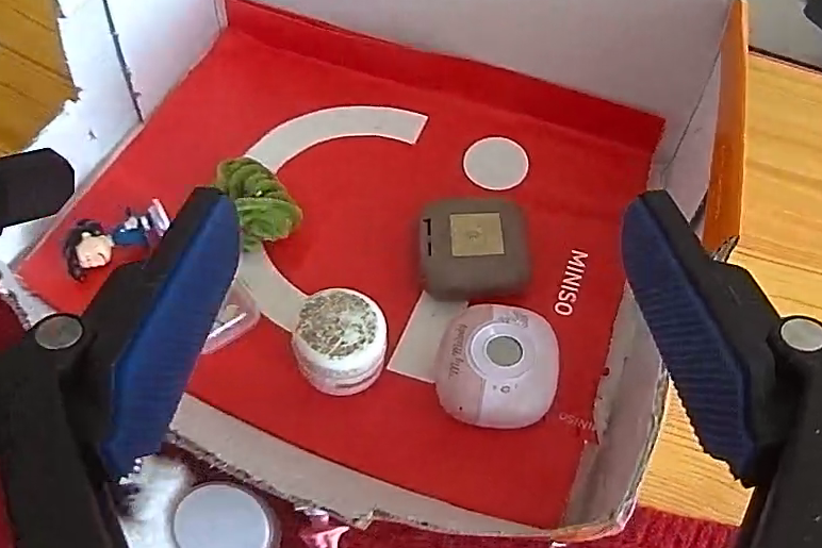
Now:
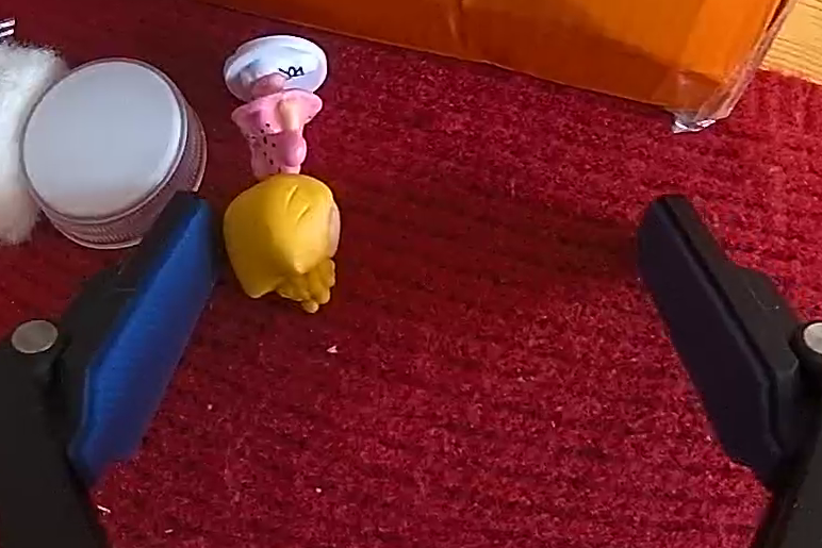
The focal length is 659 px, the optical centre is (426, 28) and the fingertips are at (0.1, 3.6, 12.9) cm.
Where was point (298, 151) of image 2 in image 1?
out of view
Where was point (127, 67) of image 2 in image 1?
[232, 491]
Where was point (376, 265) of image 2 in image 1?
out of view
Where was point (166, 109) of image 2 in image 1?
[260, 522]
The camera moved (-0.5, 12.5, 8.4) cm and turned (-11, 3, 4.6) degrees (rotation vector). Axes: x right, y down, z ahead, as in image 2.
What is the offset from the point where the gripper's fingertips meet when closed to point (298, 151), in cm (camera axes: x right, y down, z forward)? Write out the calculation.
Same point in image 1: out of view, so can't triangulate
Depth by eye ~ 11.5 cm
Right of the camera = (x - centre x) * depth / focal length = (298 - 426) * 11.5 / 659 = -2.2 cm
Down from the camera = (y - centre y) * depth / focal length = (151 - 28) * 11.5 / 659 = 2.1 cm
From the fingertips = (right, down, depth) - fingertips = (-2.2, 2.1, 11.5) - (0.1, 3.6, 12.9) = (-2.3, -1.5, -1.4) cm
Between the fingers? maybe
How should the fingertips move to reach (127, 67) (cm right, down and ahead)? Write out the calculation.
Same point in image 1: (232, 491)
Lens distortion: too large to triangulate
Depth by eye ~ 12.7 cm
Right of the camera ~ -6.2 cm
Down from the camera ~ 0.8 cm
From the fingertips = (right, down, depth) - fingertips = (-6.2, 0.8, 12.7) - (0.1, 3.6, 12.9) = (-6.3, -2.8, -0.2) cm
Between the fingers? no
